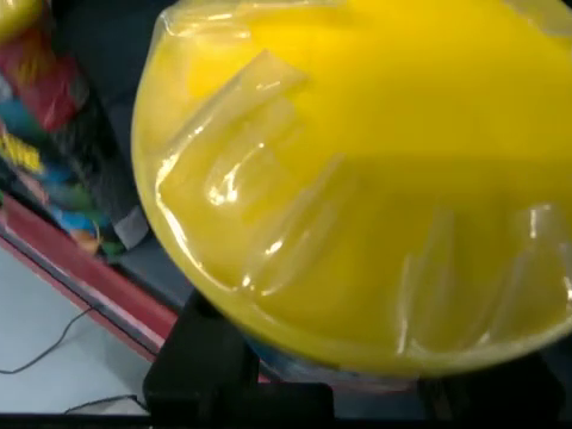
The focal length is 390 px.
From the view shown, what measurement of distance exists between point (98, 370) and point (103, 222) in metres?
1.06

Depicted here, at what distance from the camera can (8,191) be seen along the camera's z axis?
382 millimetres

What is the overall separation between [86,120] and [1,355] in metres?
1.29

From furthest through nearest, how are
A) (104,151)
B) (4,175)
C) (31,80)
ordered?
(4,175) > (104,151) > (31,80)

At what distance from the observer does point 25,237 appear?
0.37 metres

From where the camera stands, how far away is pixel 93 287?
342 mm

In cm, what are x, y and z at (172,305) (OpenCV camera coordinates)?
(-9.1, 7.4, 31.8)

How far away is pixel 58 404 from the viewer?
112.6 cm

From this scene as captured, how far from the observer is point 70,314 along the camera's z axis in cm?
122.6

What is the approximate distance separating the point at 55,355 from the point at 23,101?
1.23m

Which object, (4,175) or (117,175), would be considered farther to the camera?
(4,175)

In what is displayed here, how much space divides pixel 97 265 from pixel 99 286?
0.02m

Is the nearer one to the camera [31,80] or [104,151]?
[31,80]

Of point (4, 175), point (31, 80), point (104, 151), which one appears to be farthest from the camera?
point (4, 175)

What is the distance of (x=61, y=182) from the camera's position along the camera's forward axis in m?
0.25

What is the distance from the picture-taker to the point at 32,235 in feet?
1.21

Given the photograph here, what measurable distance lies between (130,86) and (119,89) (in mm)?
13

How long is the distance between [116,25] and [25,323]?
3.531 feet

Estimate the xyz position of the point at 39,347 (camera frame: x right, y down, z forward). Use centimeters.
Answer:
(-73.0, 39.6, 119.2)

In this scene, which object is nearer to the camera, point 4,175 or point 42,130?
point 42,130

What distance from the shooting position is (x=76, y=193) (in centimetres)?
25.9

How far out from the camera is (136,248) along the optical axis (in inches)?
13.58

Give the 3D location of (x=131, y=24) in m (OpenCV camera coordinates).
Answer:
(-0.200, -0.247, 0.518)
